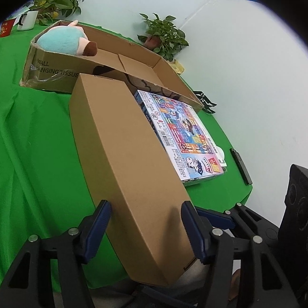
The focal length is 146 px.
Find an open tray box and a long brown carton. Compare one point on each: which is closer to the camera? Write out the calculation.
Open tray box: at (145, 64), depth ~ 51.8 cm
Long brown carton: at (121, 152), depth ~ 13.6 cm
Compare the depths: 13.6 < 51.8
Closer: long brown carton
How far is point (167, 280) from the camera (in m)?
0.088
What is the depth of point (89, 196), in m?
0.153
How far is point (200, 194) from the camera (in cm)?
27.9
